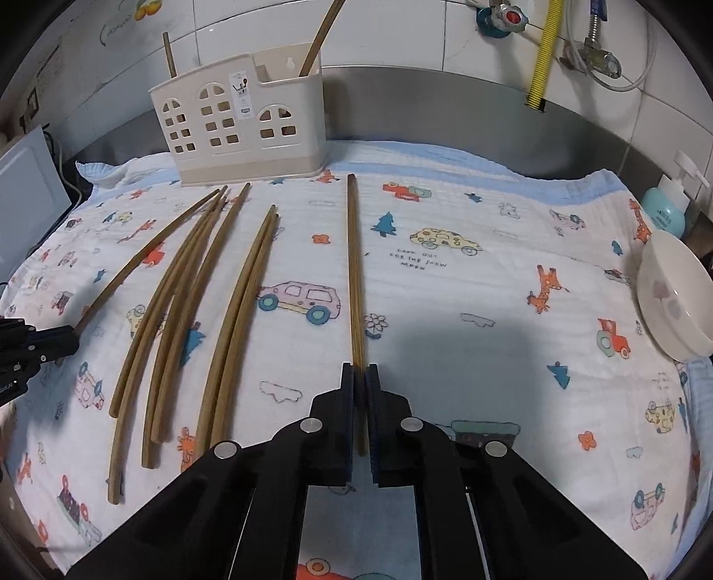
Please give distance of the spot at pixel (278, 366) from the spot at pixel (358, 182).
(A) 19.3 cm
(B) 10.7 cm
(A) 19.3 cm
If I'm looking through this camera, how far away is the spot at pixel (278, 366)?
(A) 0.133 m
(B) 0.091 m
(A) 0.133 m
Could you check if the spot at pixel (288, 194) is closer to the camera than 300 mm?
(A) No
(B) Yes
(B) Yes
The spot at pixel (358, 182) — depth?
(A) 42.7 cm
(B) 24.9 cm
(B) 24.9 cm
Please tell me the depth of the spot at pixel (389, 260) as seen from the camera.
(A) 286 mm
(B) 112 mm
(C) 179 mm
(C) 179 mm
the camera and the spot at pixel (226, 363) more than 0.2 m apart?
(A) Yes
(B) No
(B) No
